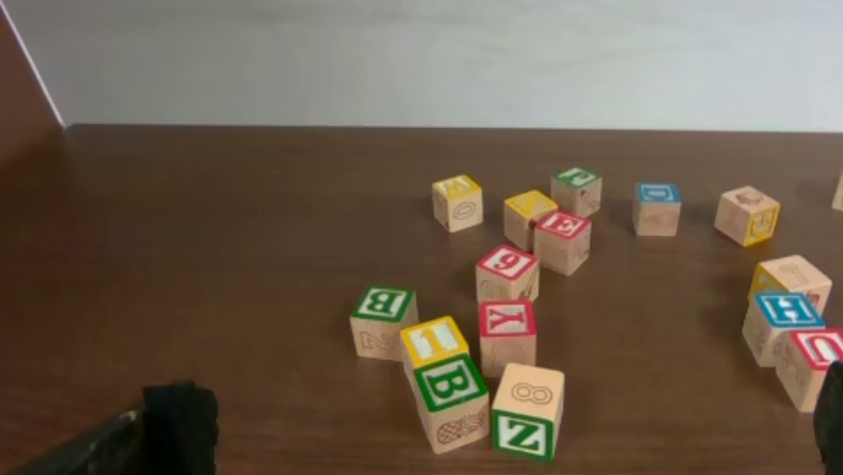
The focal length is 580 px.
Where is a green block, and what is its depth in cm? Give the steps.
Location: (523, 433)
Edges: (493, 430), (555, 441)
Span in the image = √((555 - 493)² + (441 - 430)²) = 63 px
Real span ≈ 3.0 cm
Distance from the camera = focal length · real span / span in the image = 580 · 3.0 / 63 = 27.6 cm
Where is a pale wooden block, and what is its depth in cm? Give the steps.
Location: (530, 390)
Edges: (519, 454), (536, 366)
Span in the image = √((536 - 519)² + (454 - 366)²) = 90 px
Real span ≈ 4.1 cm
Distance from the camera = focal length · real span / span in the image = 580 · 4.1 / 90 = 26.4 cm
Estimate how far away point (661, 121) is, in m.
0.611
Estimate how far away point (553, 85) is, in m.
0.599
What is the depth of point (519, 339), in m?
0.309
